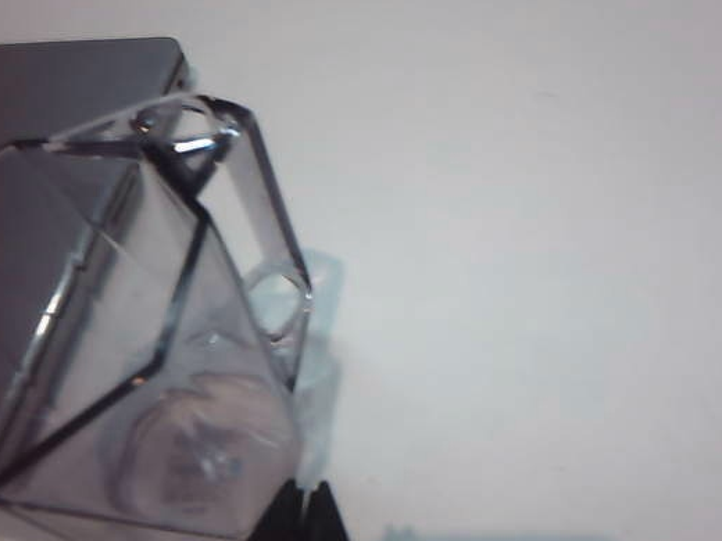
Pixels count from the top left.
distance camera the spot at x=88, y=57
Give it in millimeters. Return JSON.
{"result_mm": 307}
Along the viewing direction, how far away is the spot at x=25, y=443? Give it in millimeters. Return JSON.
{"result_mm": 212}
Range to the spot at x=286, y=354? Give it in millimeters. Return JSON.
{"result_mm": 219}
Please tell me the depth of the spot at x=538, y=262 as seen from the camera. Give it in millimeters. Return JSON.
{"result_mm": 222}
